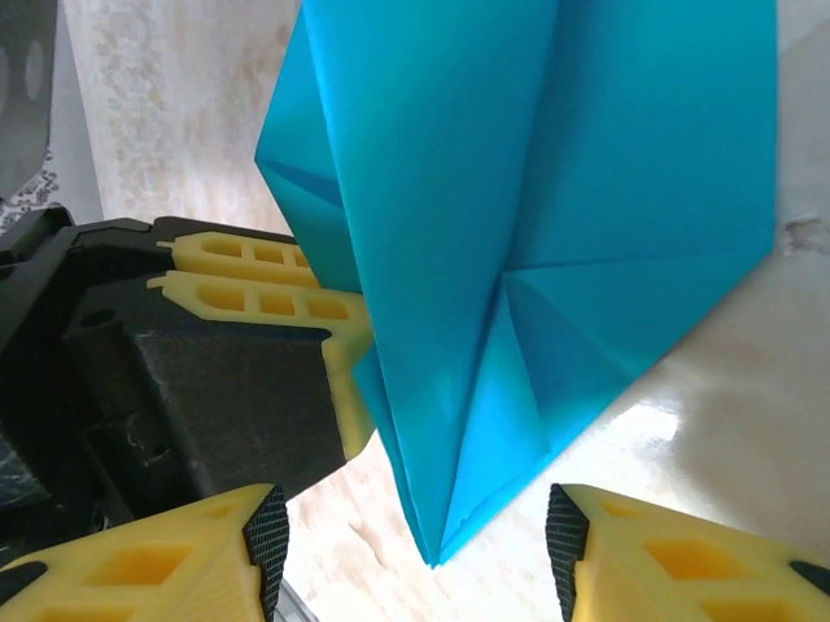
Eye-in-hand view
(1) Looking at the gripper, is the paper at column 537, row 178 off to its left or its right?
(A) right (B) left
Solution: A
(2) By how much should the gripper move forward to bring its tips level with the paper at column 537, row 178?
(A) 1.0 in (B) 3.3 in (C) 2.3 in (D) 1.5 in
Solution: D
(3) how far is the paper at column 537, row 178 off the gripper line vertically in the hand cam
(A) 2.1 in up (B) 2.1 in down
Solution: A
